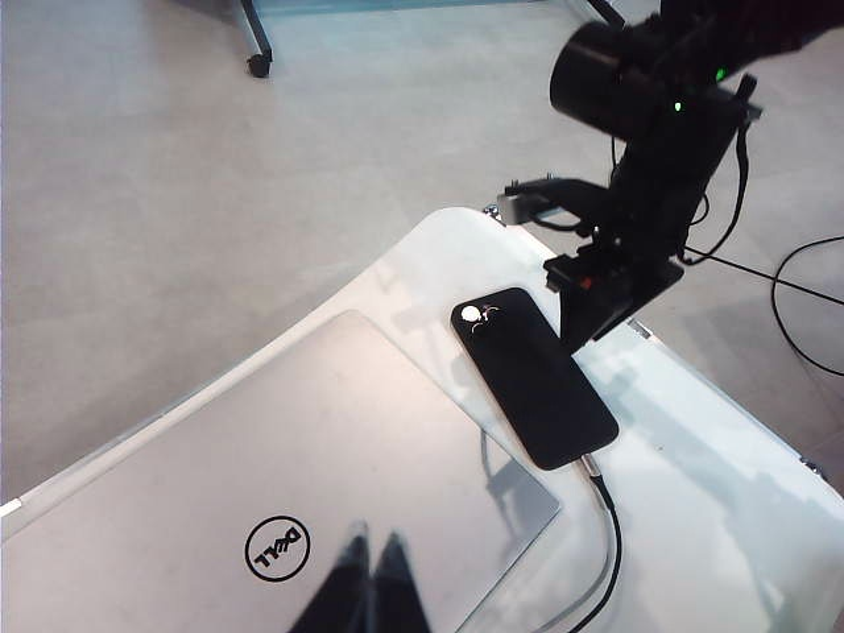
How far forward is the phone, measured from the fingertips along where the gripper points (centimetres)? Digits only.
35.1

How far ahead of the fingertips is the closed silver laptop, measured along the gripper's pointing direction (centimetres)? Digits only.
23.1

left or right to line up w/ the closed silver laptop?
left

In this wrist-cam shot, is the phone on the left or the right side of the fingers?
right

